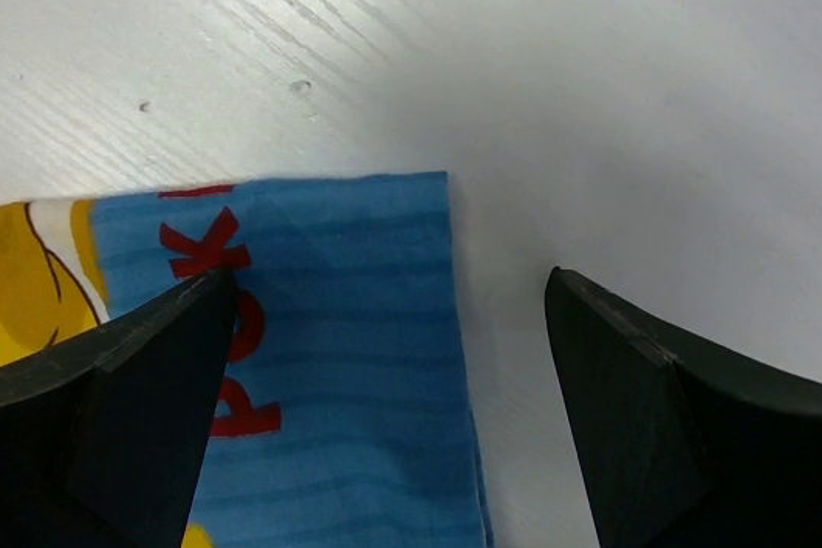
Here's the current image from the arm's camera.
> What is the distance that the fingertips are from the cloth at (341, 463) (centimetres)? A rough figure will do.
Roughly 5 cm.
